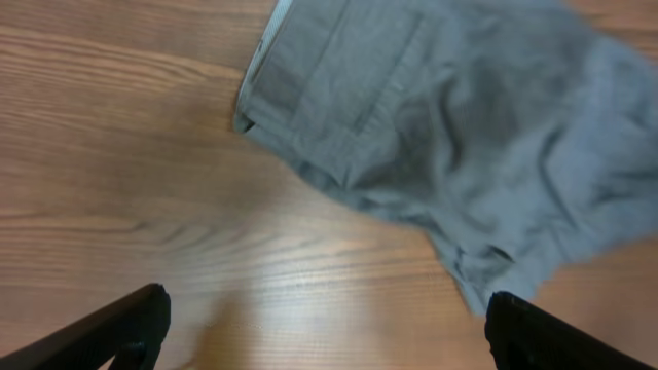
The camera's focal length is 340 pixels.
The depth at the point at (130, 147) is 0.32 m.
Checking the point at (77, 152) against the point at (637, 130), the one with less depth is the point at (77, 152).
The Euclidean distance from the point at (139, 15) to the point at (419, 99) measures 0.27 m.
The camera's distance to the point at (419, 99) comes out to 0.33 m.
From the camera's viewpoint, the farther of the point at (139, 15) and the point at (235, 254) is the point at (235, 254).
